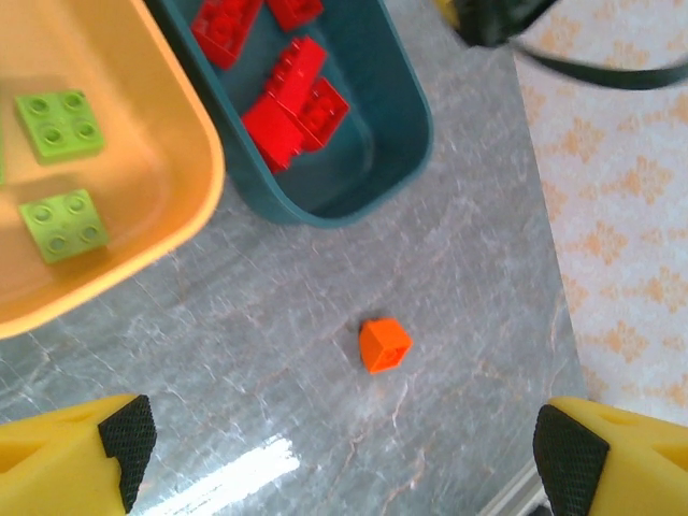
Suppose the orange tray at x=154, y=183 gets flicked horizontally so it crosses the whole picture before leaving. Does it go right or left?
Right.

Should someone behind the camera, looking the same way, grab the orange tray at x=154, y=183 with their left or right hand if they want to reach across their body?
Right.

